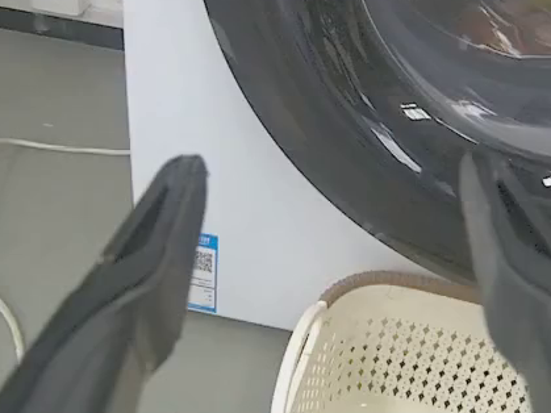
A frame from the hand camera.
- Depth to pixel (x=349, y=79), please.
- 45.8 cm
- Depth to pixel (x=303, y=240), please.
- 60.0 cm
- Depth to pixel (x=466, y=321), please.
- 58.1 cm
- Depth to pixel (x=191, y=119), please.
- 54.1 cm
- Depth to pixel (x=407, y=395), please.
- 64.9 cm
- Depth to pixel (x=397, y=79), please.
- 46.5 cm
